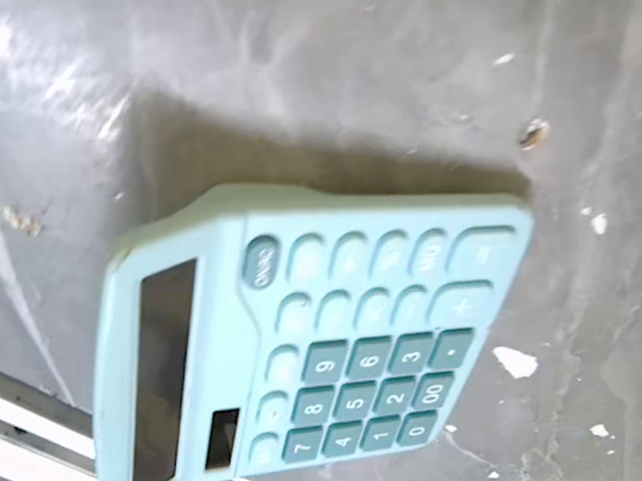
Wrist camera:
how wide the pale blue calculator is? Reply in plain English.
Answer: 5.8 inches, roughly.
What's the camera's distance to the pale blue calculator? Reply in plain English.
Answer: Roughly 7.9 inches from the viewpoint.
